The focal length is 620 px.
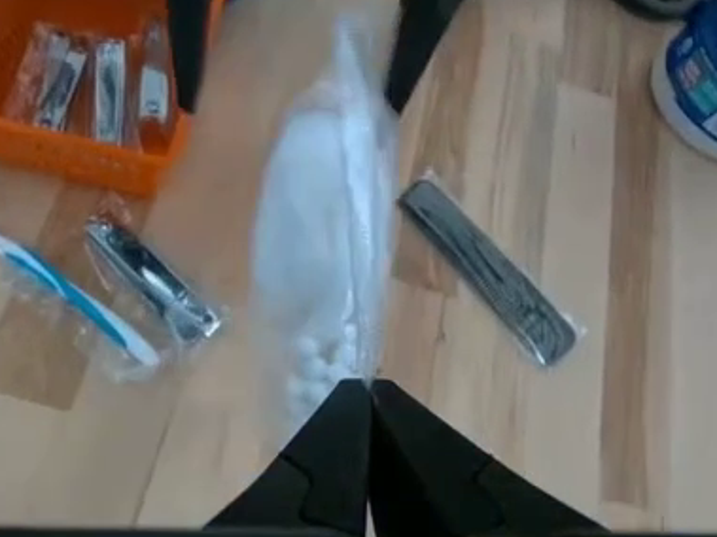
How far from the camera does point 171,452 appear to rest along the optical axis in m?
0.269

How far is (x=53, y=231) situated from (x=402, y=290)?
18.1cm

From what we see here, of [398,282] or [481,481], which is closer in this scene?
[481,481]

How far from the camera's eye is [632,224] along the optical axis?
40.4 cm

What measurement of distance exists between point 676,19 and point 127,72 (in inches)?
16.18

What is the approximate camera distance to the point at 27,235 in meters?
0.288

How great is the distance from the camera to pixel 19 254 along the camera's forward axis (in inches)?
10.81

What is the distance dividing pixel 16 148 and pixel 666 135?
0.408 meters

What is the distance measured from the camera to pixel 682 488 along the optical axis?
0.338m

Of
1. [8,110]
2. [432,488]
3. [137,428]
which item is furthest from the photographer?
[8,110]

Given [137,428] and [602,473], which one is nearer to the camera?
[137,428]

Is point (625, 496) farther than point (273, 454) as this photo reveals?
Yes

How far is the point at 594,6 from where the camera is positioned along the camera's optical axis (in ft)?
1.571

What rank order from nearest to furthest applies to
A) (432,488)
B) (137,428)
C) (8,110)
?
(432,488) < (137,428) < (8,110)

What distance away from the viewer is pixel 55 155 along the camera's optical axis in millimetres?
276

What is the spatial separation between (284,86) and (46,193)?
15.0 cm

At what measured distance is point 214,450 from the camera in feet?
0.901

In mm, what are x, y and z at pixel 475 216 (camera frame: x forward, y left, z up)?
(371, -68, 30)

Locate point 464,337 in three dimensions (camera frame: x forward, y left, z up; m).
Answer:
(0.336, -0.056, -0.038)

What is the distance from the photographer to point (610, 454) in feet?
1.095

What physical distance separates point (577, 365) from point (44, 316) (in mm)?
280

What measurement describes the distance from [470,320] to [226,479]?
0.508ft

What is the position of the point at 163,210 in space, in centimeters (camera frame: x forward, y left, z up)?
(31.5, 10.2, 3.0)
